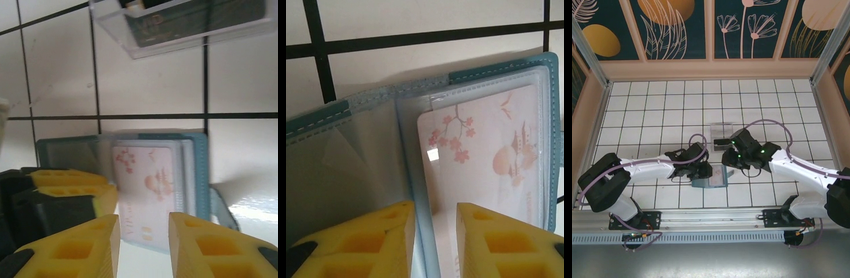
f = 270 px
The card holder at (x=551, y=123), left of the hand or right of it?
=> right
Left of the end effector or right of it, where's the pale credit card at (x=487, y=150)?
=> right
